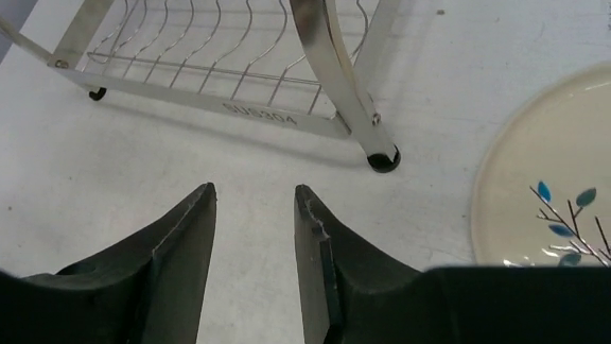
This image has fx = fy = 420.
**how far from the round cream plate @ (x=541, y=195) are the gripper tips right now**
About 192 millimeters

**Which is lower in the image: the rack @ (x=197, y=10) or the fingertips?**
The fingertips

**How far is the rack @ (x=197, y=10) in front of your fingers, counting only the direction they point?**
About 359 millimeters

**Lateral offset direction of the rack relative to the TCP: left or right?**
Left

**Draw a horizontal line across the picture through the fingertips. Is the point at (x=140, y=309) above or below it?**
Below

